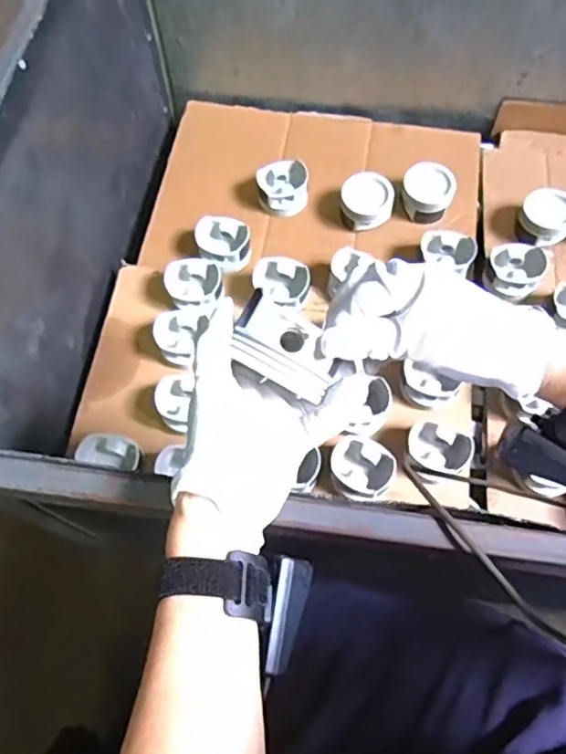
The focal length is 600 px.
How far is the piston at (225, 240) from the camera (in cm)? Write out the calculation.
Edges: (194, 238), (250, 238)
Actual size ≈ 8.3 cm
Apparent size = 250 − 194 = 56 px
Distance = focal length × actual size / apparent size = 600 × 8.3 / 56 = 88.9 cm
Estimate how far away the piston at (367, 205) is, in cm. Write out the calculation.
Edges: (367, 171), (367, 231)
Actual size ≈ 8.9 cm
Apparent size = 231 − 171 = 60 px
Distance = focal length × actual size / apparent size = 600 × 8.9 / 60 = 89.0 cm
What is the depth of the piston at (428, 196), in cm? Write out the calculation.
Edges: (427, 161), (427, 224)
Actual size ≈ 9.4 cm
Apparent size = 224 − 161 = 63 px
Distance = focal length × actual size / apparent size = 600 × 9.4 / 63 = 89.5 cm
